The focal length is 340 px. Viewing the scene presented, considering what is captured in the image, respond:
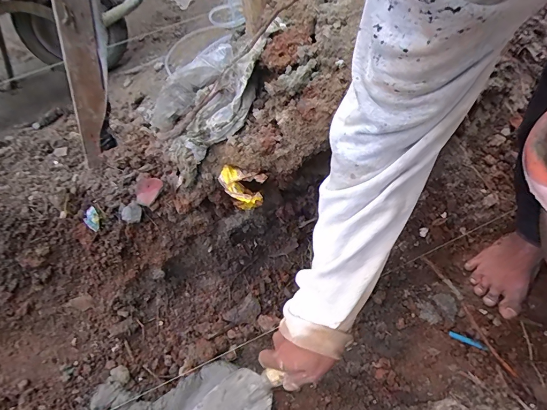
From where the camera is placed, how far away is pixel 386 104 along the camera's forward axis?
0.966 ft

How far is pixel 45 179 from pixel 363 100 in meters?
0.59

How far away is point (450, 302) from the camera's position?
0.62 meters

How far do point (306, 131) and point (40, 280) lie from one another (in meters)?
0.52

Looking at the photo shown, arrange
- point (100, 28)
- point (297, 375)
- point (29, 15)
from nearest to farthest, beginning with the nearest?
point (297, 375) → point (100, 28) → point (29, 15)

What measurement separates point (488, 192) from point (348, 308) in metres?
0.52

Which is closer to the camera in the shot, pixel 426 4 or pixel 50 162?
pixel 426 4

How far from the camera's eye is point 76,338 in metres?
0.60

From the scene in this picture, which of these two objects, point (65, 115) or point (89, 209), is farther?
point (65, 115)

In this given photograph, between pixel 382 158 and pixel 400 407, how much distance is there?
1.336ft

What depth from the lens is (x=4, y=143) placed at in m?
0.70

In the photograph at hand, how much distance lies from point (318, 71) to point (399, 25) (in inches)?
7.99

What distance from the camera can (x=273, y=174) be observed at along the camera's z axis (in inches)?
19.57

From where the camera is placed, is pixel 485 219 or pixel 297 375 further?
pixel 485 219

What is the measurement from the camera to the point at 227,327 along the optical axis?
2.029ft

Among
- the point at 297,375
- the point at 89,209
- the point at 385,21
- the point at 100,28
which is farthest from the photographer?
the point at 89,209

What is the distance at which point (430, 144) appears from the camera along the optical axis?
0.30 m

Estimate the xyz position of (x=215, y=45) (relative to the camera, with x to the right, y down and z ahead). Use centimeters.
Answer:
(-14.0, -38.6, 81.7)

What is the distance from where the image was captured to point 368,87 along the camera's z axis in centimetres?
30.0

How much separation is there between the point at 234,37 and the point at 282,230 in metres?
0.51

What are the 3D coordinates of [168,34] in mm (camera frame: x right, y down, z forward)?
(-422, -684, 1358)

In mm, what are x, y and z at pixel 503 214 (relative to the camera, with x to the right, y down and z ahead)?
(464, 19, 682)

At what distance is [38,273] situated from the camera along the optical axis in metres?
0.58
